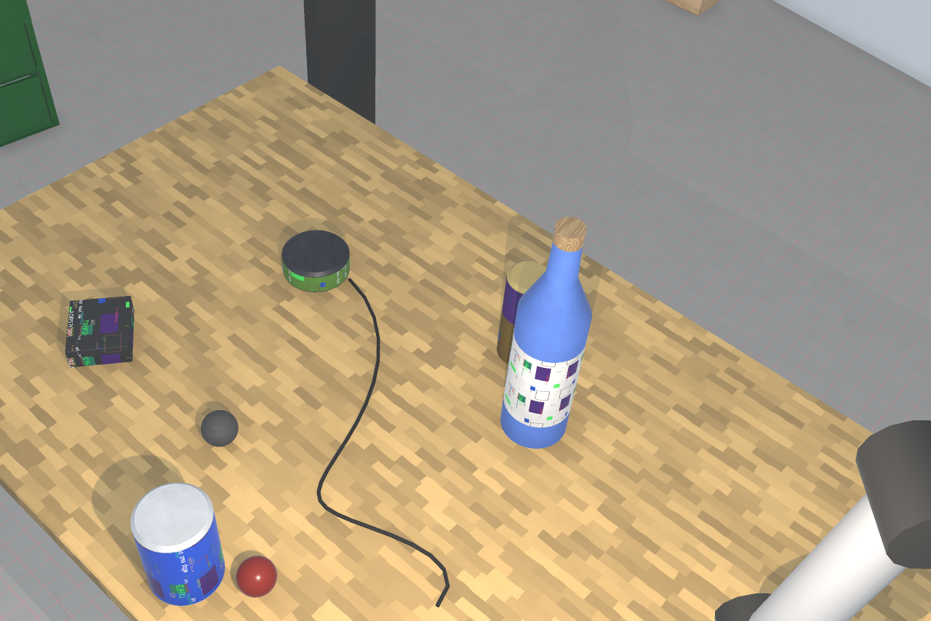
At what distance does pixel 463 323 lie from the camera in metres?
1.270

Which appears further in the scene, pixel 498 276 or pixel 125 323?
pixel 498 276

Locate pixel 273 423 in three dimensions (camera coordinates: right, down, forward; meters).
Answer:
(-0.215, 0.127, 1.148)

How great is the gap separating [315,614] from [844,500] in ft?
1.921

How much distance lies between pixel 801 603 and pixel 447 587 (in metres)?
0.399

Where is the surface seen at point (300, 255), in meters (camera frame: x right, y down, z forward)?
(-0.206, -0.069, 1.282)

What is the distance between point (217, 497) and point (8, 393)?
282 millimetres

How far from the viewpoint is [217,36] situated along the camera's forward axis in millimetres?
3003

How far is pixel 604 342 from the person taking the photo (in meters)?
1.265

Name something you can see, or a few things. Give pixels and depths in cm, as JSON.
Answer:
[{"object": "ball", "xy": [219, 428], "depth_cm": 109.5}]

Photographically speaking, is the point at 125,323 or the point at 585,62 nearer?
the point at 125,323

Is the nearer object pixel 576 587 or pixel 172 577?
pixel 172 577

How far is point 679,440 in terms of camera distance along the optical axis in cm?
117.1

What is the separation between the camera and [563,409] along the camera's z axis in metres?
1.110

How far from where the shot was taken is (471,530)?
42.24 inches

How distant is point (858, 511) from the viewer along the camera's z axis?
66.8 cm

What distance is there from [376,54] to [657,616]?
7.497ft

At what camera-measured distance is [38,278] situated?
127.3cm
